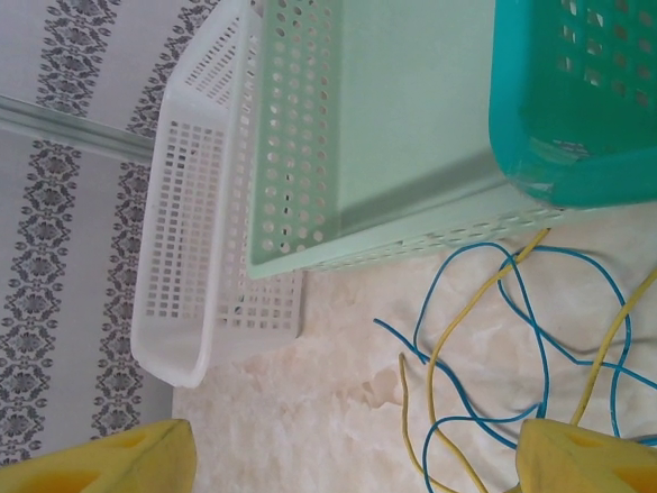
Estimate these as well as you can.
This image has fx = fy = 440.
Query: If you had to point to where the white basket at (x=215, y=309) is, would you point left or right of centre? Format: JSON
Result: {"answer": "left"}
Query: Sliding the camera sideways to centre the white basket at (x=215, y=309), which way should it move, left or right? Format: JSON
Result: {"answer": "left"}
Query: Sliding the camera sideways to get the teal basket at (x=602, y=111) out of the shot quickest, which way should it move, right or left? Format: JSON
Result: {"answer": "left"}
